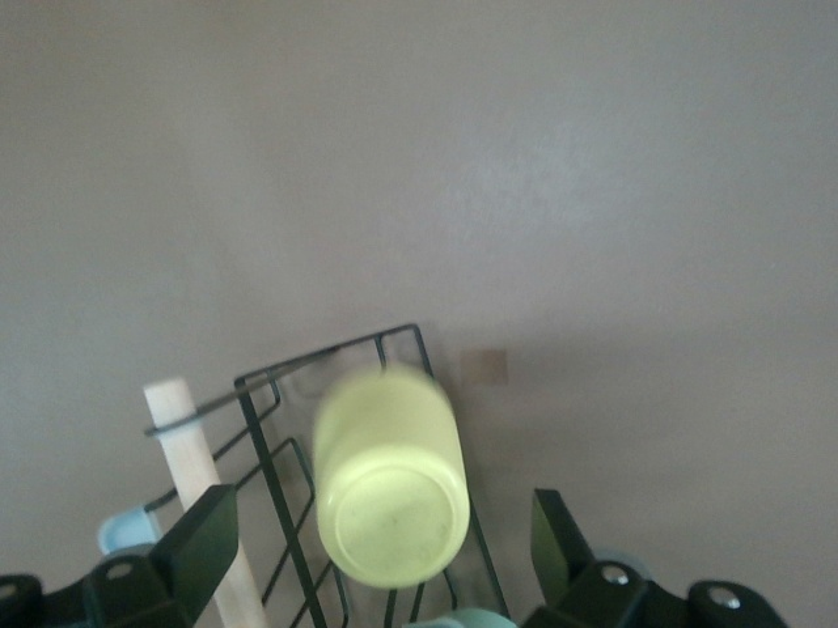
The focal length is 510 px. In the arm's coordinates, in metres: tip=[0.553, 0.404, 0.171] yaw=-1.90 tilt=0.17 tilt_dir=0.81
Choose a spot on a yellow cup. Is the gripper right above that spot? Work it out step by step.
Yellow cup: at (388, 457)
Where the gripper would land: (405, 469)
Offset right in the image ≈ -0.007 m
Offset up in the image ≈ 0.004 m
Image right, in the arm's axes = (cos(yaw), sin(yaw)) = (cos(-1.90), sin(-1.90)) = (-0.323, -0.946)
Image up, in the arm's axes = (-sin(yaw), cos(yaw)) = (0.946, -0.323)
Move = offset right × image right + offset up × image up = -0.007 × (-0.323, -0.946) + 0.004 × (0.946, -0.323) = (0.006, 0.005) m
New position = tip + move = (0.553, 0.404) + (0.006, 0.005) = (0.559, 0.409) m
Distance to move = √(0.006² + 0.005²) = 0.008 m
Lined up (within 0.02 m)? 0.008 < 0.02, so yes
